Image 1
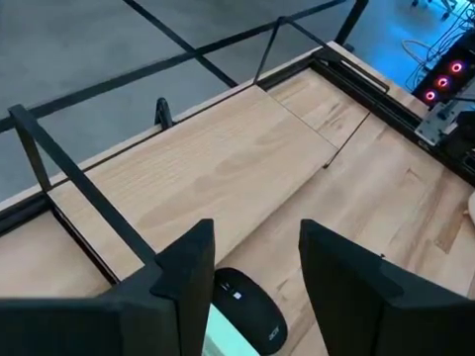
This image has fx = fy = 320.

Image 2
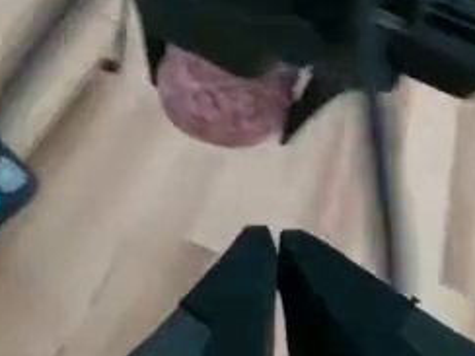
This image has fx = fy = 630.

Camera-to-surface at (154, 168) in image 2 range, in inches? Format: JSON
{"answer_in": 19.5}
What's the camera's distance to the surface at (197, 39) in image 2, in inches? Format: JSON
{"answer_in": 7.9}
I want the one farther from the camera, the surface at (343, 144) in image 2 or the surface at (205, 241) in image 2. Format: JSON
{"answer": "surface at (343, 144) in image 2"}
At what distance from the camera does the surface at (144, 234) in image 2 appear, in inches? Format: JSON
{"answer_in": 17.9}
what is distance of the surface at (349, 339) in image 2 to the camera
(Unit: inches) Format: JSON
{"answer_in": 2.7}
